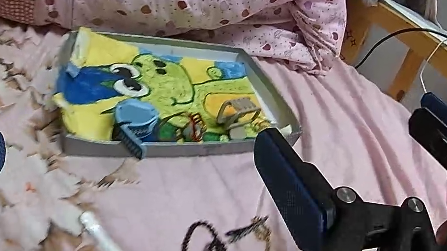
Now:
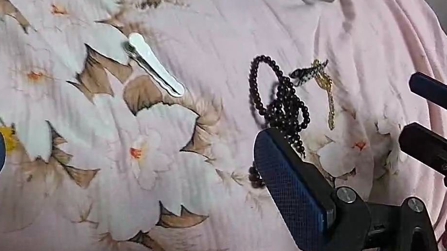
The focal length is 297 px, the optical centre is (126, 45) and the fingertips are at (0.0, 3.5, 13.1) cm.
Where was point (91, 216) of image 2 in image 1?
out of view
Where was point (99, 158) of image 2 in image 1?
out of view
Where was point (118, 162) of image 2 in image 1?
out of view
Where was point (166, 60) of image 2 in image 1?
[109, 233]
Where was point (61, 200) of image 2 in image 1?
out of view
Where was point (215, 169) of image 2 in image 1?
out of view
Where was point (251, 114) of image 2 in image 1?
out of view
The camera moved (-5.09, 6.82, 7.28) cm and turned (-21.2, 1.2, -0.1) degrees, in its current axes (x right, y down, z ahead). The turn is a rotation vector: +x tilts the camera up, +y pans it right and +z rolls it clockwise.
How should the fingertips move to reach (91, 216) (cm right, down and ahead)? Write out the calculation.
Same point in image 1: out of view, so can't triangulate
Depth ~ 13.7 cm
Right of the camera ~ -1.8 cm
Down from the camera ~ 9.0 cm
Offset = (right, down, depth) - fingertips = (-1.8, 9.0, 13.7) - (0.0, 3.5, 13.1) = (-1.8, 5.5, 0.6) cm
Between the fingers? no
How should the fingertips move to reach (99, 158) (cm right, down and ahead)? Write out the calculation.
Same point in image 1: out of view, so can't triangulate
Depth ~ 16.0 cm
Right of the camera ~ -1.5 cm
Down from the camera ~ 6.4 cm
Offset = (right, down, depth) - fingertips = (-1.5, 6.4, 16.0) - (0.0, 3.5, 13.1) = (-1.5, 2.9, 2.9) cm
Between the fingers? no
